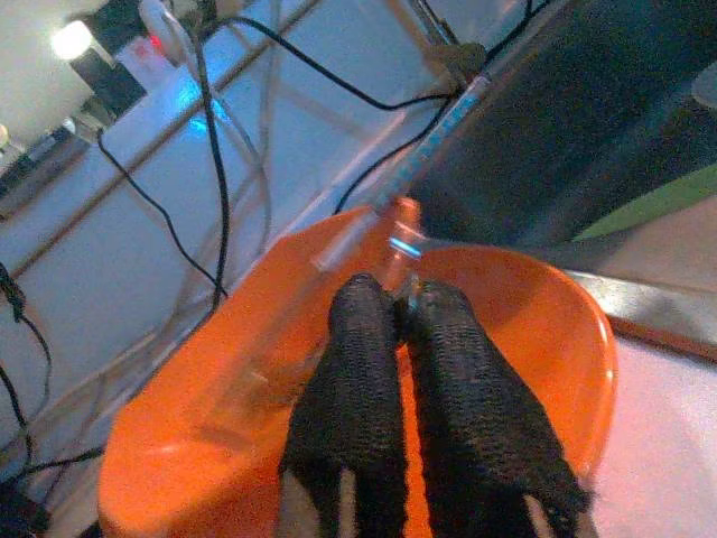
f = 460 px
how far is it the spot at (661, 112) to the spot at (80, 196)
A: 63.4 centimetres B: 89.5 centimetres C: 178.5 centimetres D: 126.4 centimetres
A

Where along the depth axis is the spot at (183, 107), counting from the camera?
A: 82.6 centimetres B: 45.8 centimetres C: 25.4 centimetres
B

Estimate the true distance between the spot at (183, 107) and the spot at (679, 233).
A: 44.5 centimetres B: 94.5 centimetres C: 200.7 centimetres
A

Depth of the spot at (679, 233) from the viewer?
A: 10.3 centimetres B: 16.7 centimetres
B

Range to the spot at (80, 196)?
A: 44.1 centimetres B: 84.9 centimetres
A

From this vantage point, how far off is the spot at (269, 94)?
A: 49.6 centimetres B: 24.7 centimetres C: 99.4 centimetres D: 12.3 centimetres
A

